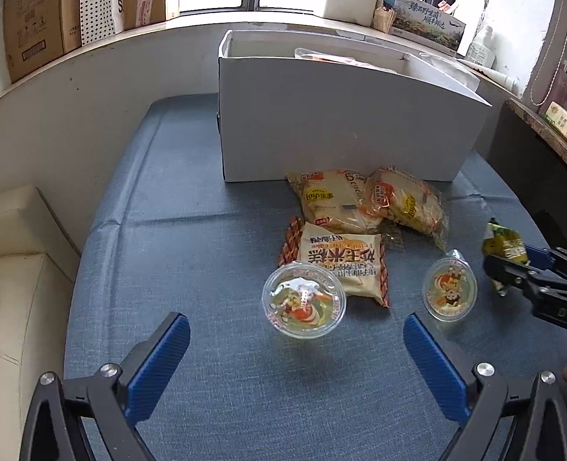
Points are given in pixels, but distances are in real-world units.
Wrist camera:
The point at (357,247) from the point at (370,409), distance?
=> 0.113 m
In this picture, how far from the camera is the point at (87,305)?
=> 0.151 m
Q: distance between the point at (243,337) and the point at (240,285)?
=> 0.038 m
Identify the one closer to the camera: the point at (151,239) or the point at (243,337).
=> The point at (243,337)
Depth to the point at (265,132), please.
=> 0.208 m
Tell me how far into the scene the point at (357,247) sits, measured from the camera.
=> 0.183 m
